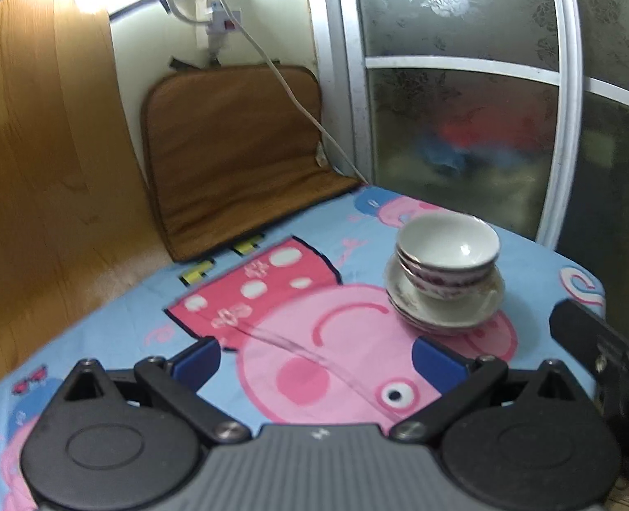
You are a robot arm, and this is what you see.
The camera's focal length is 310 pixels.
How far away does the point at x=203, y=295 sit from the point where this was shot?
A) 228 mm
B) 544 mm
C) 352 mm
C)
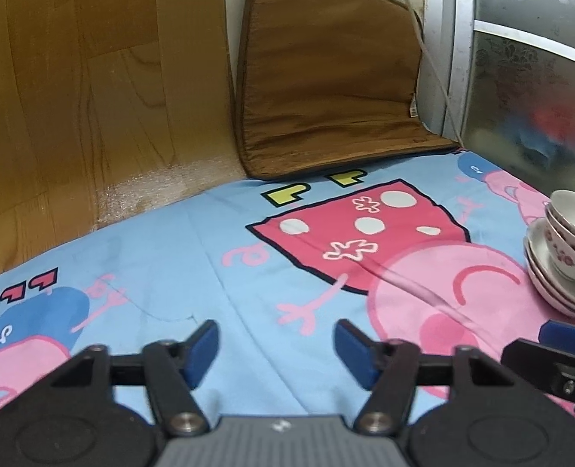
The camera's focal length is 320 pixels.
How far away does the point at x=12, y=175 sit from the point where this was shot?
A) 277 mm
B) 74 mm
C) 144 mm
A)
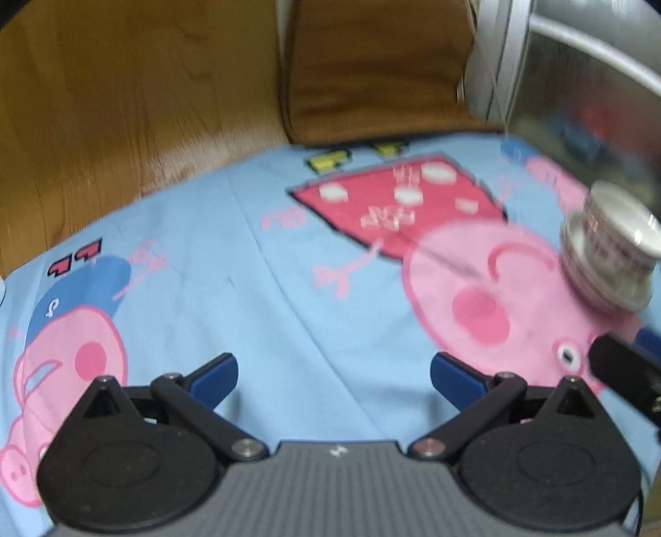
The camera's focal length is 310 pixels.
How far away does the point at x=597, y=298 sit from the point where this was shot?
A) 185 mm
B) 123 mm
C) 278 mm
A)
